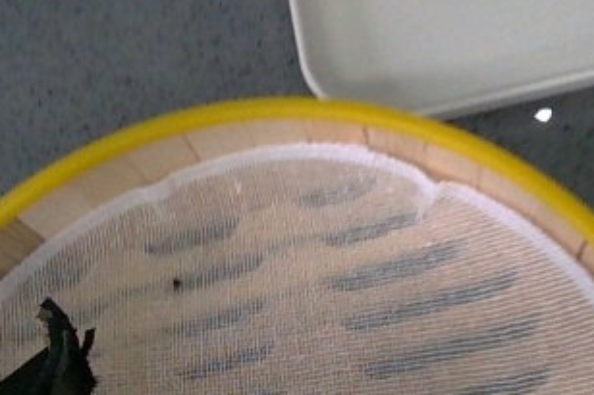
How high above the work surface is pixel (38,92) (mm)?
approx. 0 millimeters
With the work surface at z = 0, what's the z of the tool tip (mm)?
approx. 134 millimeters
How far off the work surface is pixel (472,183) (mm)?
approx. 53 millimeters
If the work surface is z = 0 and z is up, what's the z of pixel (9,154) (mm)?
approx. 0 millimeters
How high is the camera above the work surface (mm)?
approx. 234 millimeters
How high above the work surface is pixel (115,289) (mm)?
approx. 30 millimeters
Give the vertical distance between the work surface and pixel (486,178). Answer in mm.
approx. 57 millimeters
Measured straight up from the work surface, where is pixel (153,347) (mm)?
approx. 27 millimeters
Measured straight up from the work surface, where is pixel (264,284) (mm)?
approx. 27 millimeters
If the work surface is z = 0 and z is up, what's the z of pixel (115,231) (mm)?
approx. 37 millimeters
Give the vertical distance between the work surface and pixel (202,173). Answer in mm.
approx. 45 millimeters
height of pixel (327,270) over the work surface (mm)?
approx. 27 millimeters
